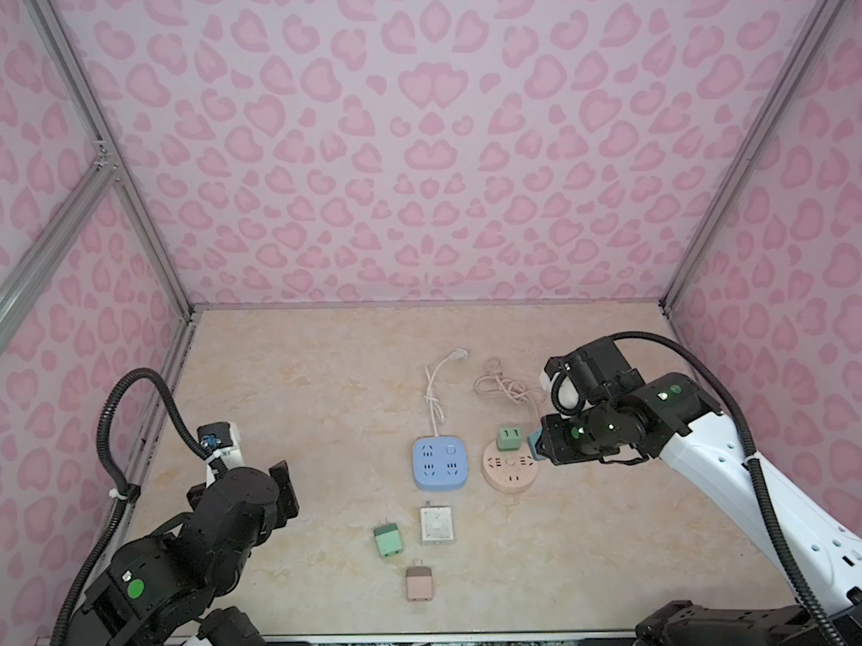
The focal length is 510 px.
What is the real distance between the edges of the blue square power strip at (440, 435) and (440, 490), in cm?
10.2
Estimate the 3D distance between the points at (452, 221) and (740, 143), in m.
0.56
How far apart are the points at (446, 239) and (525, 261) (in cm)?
19.8
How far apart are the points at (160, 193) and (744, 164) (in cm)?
114.1
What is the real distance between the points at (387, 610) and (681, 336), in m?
0.92
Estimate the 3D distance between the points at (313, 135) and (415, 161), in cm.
19.9
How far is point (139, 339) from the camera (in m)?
1.09
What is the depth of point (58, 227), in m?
0.80
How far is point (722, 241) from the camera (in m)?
1.06
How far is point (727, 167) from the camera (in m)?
1.00
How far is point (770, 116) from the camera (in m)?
0.89
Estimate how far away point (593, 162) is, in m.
0.99
